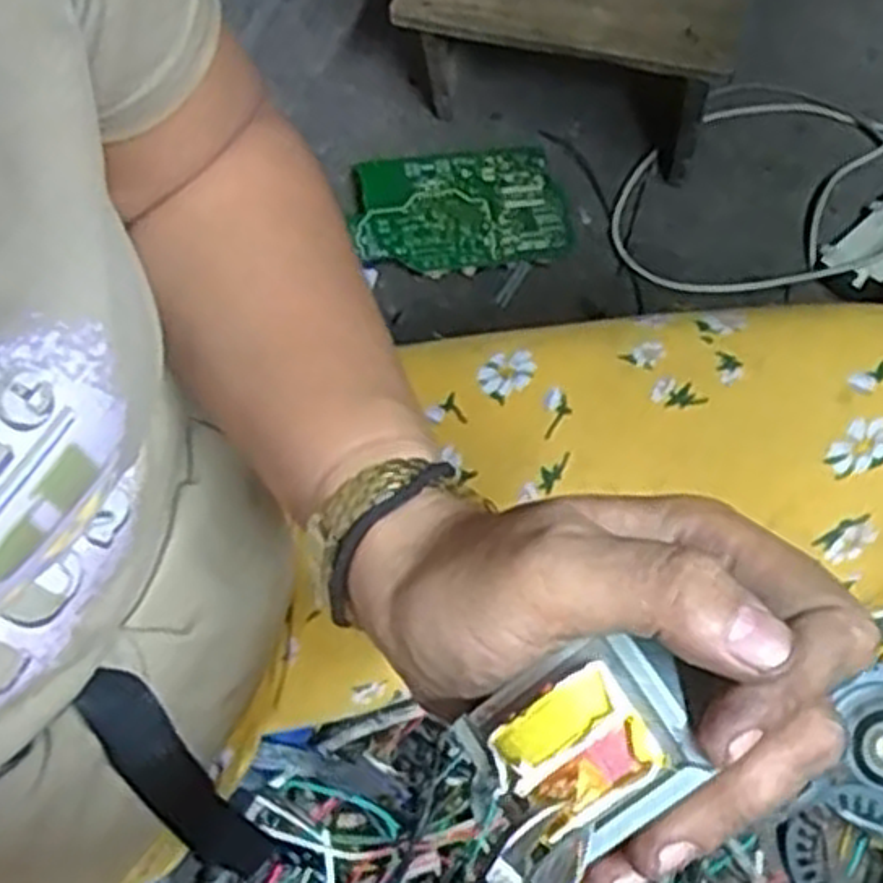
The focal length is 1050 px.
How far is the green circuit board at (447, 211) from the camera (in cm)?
92.7
